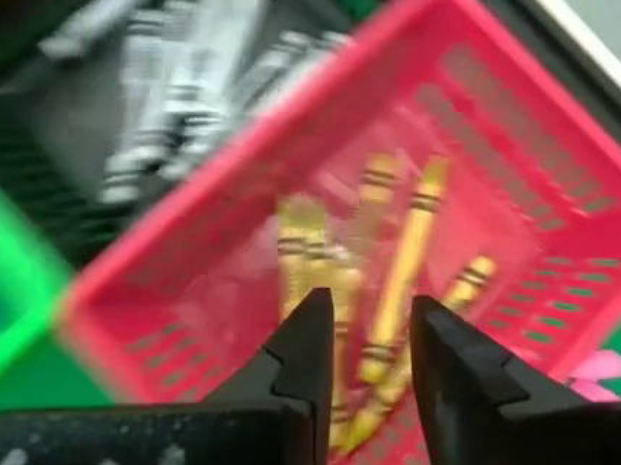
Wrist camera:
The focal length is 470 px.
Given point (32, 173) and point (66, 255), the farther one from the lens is point (32, 173).
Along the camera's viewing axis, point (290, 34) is 20 cm out.
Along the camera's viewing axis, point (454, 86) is 17 cm out.
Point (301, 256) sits 18 cm from the camera.
